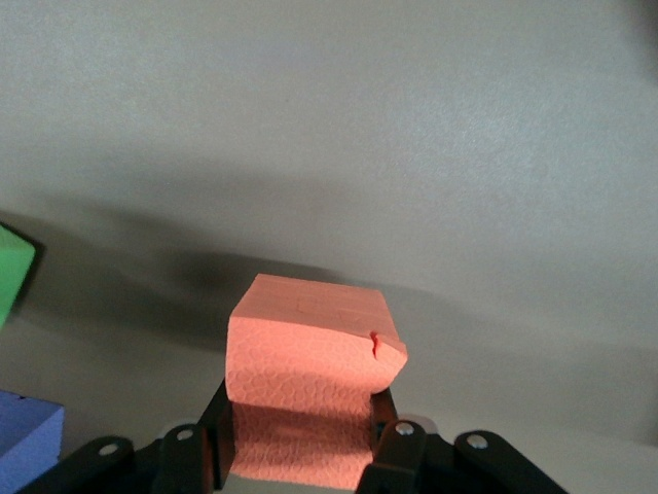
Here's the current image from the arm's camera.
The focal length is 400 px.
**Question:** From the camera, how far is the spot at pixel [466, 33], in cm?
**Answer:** Approximately 21.3 cm.

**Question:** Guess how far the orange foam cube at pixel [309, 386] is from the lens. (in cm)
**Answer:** 13.1 cm, roughly.

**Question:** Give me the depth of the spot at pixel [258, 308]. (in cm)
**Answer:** 13.7 cm.

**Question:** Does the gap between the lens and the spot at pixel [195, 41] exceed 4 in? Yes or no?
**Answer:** Yes

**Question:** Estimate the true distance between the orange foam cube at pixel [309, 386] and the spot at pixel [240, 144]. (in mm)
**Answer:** Roughly 151 mm in a straight line.

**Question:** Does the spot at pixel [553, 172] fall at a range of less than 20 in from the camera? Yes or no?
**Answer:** Yes

